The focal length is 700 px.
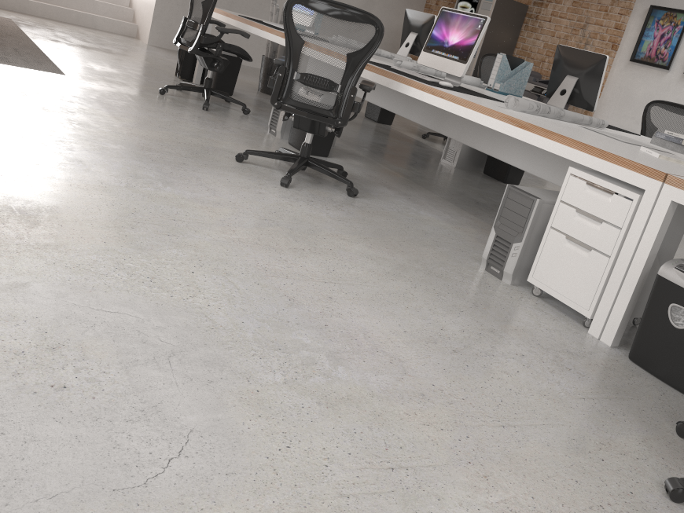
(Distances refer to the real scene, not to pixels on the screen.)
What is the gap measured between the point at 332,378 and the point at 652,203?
162cm

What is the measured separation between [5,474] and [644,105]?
8.00 metres

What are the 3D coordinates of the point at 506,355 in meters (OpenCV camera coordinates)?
(0.62, 0.37, 2.63)

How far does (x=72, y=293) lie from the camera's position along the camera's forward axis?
7.09ft

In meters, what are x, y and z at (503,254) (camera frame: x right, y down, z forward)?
(0.80, -0.01, 3.46)

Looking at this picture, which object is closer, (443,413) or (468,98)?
(443,413)

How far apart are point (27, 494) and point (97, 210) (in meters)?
1.70

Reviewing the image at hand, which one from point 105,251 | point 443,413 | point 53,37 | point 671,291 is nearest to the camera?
point 443,413

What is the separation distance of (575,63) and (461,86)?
2.95ft

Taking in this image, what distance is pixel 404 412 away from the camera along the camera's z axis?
2.04 meters

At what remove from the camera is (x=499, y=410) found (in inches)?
87.0

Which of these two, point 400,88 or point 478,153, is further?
point 478,153

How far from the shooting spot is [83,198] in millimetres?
2969

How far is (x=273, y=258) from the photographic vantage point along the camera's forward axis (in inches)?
115

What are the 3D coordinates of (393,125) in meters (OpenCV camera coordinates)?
(0.60, -1.52, 8.00)

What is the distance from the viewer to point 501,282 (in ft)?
11.4

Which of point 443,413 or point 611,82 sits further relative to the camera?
point 611,82

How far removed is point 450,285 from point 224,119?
3010 mm

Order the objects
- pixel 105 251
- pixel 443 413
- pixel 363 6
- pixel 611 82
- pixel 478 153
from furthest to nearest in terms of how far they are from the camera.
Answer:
1. pixel 363 6
2. pixel 611 82
3. pixel 478 153
4. pixel 105 251
5. pixel 443 413

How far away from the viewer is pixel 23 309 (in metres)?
1.99

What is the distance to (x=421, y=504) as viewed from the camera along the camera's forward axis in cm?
167

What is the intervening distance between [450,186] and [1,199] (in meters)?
3.50

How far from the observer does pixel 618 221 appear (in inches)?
118
